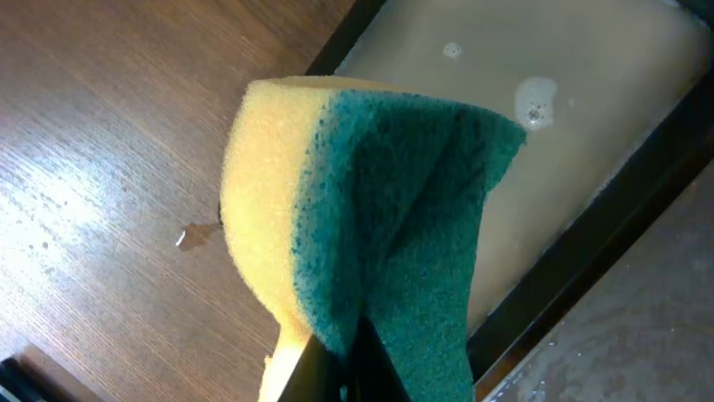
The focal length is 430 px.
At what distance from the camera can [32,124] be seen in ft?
1.010

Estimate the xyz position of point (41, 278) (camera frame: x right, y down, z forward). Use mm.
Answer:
(-241, 60, 325)

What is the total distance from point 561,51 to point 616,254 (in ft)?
0.433

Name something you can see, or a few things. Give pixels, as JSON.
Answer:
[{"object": "sponge", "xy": [374, 201]}]

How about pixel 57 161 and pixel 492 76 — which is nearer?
pixel 492 76

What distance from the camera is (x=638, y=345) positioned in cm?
28.2

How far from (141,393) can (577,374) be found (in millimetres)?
314

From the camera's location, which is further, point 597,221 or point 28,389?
point 28,389

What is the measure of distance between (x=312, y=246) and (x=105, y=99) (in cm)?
28.9

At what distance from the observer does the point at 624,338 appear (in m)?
0.283

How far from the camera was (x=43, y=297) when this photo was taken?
0.327 meters

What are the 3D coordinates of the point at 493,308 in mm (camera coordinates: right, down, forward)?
(90, 71, 289)

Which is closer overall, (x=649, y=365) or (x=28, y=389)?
(x=649, y=365)

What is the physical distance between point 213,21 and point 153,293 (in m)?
0.198

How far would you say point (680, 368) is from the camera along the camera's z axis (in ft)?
0.924

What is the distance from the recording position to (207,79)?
28.9 cm

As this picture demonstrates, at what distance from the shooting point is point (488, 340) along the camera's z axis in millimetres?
292

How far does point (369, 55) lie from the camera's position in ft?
0.896
